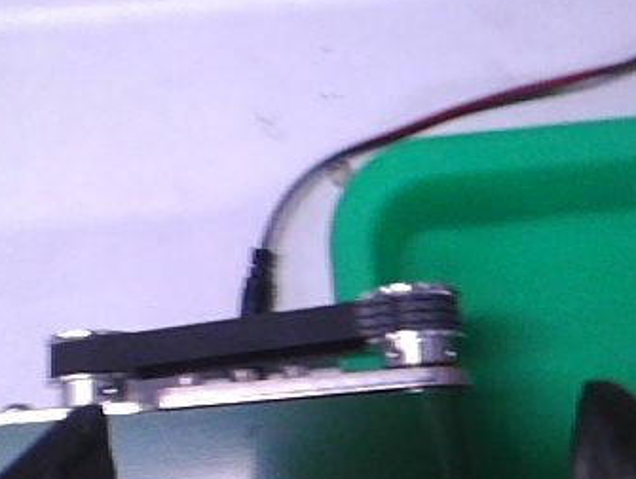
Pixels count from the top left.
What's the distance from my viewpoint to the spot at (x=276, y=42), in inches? 13.4 in or so.
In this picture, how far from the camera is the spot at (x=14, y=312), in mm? Around 309 mm.
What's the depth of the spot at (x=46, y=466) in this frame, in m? It's 0.095 m away.
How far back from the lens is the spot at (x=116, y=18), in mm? About 346 mm from the camera.
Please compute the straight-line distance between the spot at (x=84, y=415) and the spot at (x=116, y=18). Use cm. Roughly 26.4 cm in a straight line.
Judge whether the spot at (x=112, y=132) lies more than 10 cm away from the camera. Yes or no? yes
